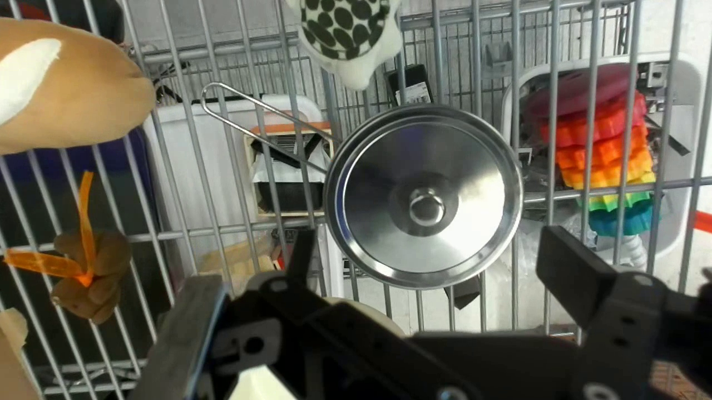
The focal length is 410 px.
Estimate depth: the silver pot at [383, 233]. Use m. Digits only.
0.208
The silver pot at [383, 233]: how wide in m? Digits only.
0.097
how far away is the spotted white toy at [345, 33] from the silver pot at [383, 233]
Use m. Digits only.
0.097
